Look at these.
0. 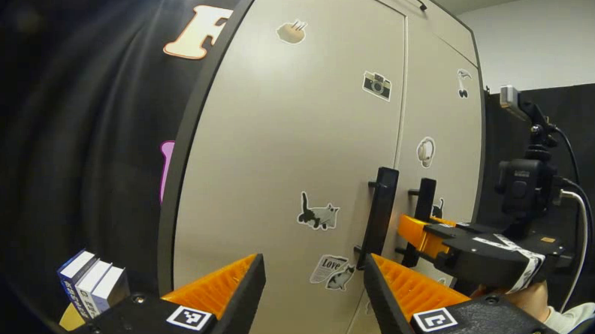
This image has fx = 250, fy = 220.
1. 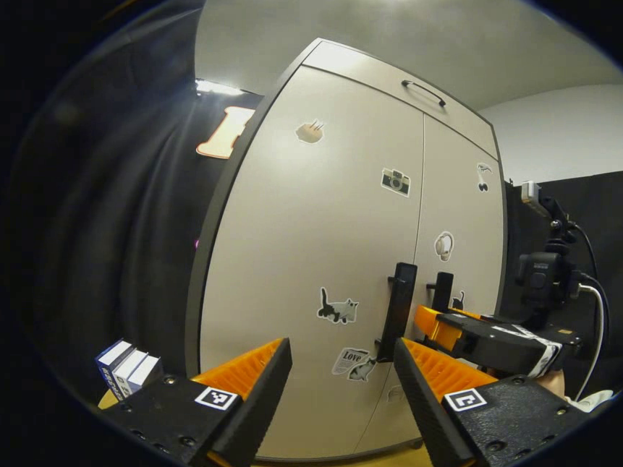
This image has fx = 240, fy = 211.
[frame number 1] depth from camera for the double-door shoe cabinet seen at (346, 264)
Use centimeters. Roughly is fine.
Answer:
~27 centimetres
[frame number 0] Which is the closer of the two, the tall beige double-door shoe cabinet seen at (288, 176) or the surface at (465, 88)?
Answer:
The tall beige double-door shoe cabinet seen at (288, 176)
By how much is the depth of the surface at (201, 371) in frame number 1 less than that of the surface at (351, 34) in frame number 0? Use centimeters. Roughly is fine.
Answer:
8 centimetres
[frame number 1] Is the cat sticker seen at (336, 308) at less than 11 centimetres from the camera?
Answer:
Nope
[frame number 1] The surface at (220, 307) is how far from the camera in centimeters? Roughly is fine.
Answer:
~23 centimetres
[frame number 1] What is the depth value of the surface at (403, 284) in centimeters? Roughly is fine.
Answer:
~25 centimetres
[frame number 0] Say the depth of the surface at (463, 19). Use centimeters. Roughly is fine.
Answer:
~125 centimetres
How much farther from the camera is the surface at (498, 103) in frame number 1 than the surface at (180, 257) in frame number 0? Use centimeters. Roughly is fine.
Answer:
92 centimetres
